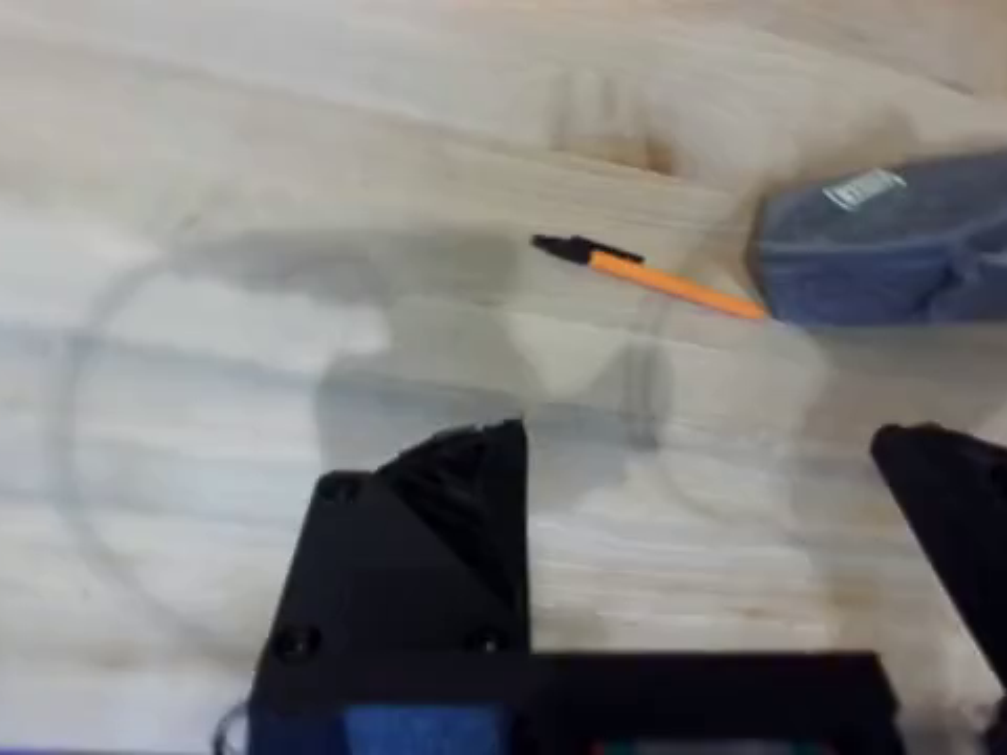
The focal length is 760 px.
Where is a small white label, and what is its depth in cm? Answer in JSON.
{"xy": [869, 185], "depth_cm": 41.7}
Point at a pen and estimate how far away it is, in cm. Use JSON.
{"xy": [575, 250], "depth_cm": 42.2}
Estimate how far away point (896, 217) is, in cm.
38.9
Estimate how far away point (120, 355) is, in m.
0.381
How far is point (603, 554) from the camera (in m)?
0.453
